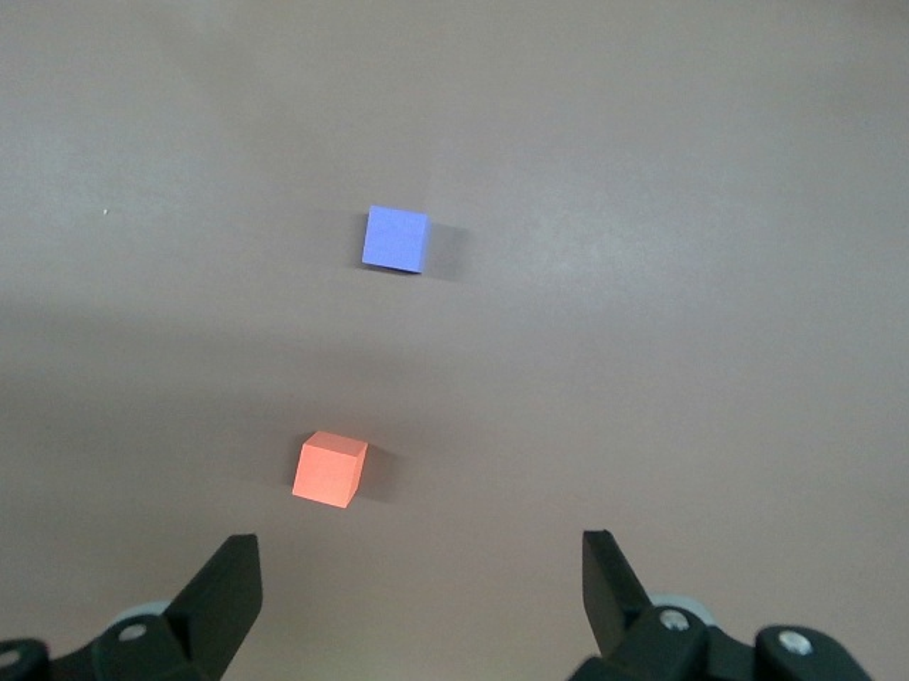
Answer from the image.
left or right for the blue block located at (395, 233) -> left
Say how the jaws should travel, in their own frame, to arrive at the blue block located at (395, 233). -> 0.050 m to the left, 0.125 m up, 0.421 m forward
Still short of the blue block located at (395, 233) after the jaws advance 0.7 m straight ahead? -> No
